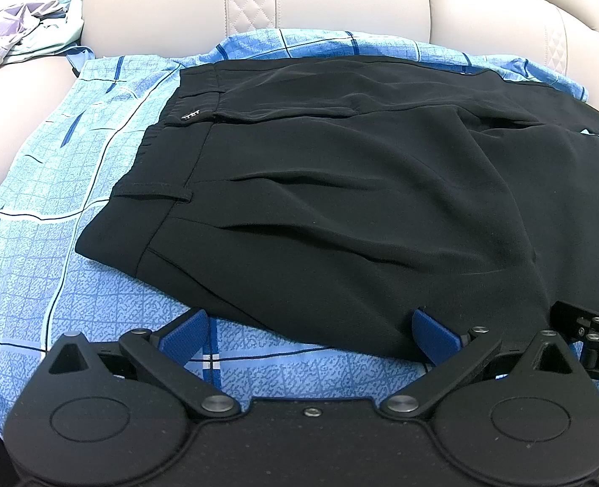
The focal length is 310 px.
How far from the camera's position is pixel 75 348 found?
0.256ft

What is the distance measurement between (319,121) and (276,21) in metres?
0.336

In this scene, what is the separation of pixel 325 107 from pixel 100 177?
0.761 ft

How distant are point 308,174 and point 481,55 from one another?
1.962 ft

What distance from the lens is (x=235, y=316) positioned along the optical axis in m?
0.171

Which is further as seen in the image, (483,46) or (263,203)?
(483,46)

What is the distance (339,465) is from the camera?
0.145ft

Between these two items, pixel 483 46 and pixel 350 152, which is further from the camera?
pixel 483 46

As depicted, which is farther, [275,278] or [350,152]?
[350,152]

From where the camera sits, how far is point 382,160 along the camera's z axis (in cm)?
22.7

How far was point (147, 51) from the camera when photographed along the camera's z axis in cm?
45.1

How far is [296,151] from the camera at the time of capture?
0.814 ft

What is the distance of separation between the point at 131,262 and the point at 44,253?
3.96 inches

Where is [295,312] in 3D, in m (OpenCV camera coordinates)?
(-0.002, 0.036, 0.166)

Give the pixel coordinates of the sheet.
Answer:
(39,265)

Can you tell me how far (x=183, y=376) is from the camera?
72 mm

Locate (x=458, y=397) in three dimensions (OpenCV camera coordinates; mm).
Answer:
(35, 35, 58)

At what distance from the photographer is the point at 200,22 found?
437mm
